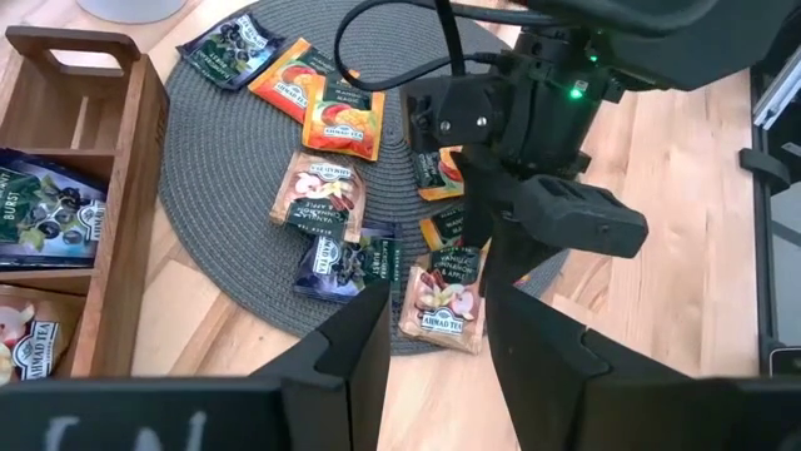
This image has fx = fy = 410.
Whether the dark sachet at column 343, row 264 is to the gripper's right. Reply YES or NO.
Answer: NO.
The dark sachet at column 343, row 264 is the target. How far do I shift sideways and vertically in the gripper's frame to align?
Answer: It's 0.054 metres left and 0.067 metres down in the gripper's frame.
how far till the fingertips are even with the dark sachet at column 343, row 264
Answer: About 0.167 metres along the axis.
